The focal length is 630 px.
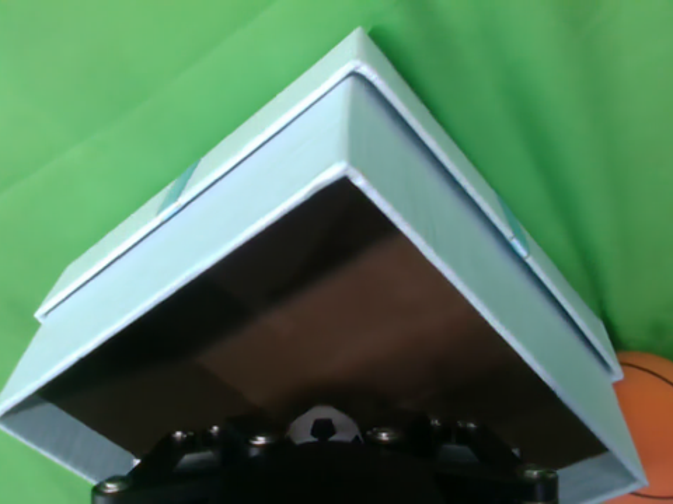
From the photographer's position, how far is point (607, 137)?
0.21 m

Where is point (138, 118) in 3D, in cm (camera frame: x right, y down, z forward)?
(-6.9, -4.6, 22.0)

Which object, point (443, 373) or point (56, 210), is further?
point (443, 373)

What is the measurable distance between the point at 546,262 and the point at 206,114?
0.12 metres

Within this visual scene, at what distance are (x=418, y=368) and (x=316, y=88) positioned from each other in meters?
0.14

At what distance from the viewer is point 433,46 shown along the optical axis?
0.20 metres

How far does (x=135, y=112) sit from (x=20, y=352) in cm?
14.1

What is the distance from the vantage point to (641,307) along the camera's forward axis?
0.24 metres

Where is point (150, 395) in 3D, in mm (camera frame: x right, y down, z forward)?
(-72, 56, 247)

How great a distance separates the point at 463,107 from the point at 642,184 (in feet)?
0.23

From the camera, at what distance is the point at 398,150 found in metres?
0.16

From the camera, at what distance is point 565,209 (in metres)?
0.23

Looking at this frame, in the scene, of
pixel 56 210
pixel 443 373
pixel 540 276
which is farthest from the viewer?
pixel 443 373

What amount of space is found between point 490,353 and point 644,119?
106 millimetres

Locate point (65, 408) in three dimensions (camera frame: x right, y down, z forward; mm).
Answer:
(-90, 52, 211)

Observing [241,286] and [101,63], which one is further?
[241,286]

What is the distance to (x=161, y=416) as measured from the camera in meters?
0.25

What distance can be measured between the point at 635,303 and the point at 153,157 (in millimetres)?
189

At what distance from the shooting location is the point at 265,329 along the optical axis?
0.26m

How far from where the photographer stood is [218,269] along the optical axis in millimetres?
246

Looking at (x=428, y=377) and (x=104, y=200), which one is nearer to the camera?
(x=104, y=200)

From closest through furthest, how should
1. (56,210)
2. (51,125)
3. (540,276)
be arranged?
1. (540,276)
2. (51,125)
3. (56,210)

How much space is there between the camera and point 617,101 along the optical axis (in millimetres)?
203
